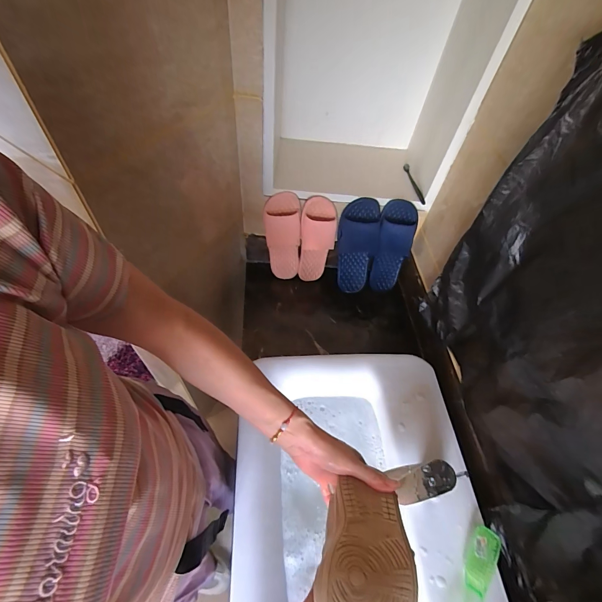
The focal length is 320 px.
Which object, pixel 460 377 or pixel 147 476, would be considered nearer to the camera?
pixel 147 476

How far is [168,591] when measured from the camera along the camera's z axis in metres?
0.364

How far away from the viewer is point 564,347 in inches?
16.67

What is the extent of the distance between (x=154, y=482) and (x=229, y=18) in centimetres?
75.6

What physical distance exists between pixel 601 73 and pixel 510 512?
0.626 metres

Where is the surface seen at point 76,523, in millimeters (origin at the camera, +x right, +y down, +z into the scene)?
(-132, 132, 190)

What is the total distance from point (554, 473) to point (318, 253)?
68.2 cm

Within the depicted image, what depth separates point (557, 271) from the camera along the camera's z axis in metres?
0.449

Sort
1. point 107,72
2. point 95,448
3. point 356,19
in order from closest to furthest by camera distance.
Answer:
1. point 95,448
2. point 107,72
3. point 356,19

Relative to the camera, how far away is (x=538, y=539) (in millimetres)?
475

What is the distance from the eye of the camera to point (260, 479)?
2.044 ft

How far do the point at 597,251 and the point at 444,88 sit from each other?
65.1cm

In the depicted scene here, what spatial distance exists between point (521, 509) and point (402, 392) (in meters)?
0.266

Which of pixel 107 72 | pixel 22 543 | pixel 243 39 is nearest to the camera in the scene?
pixel 22 543

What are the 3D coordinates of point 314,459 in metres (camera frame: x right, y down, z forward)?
(0.017, 0.203, 0.412)

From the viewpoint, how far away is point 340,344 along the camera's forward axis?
877mm

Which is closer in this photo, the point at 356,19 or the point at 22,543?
the point at 22,543

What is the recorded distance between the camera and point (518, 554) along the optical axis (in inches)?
21.78

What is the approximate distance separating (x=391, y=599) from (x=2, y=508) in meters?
0.319

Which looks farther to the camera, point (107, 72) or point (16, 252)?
point (107, 72)

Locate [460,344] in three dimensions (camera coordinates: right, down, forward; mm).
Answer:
(373, 102, 755)

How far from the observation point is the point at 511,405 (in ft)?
1.694

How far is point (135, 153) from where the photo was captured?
52.6 centimetres
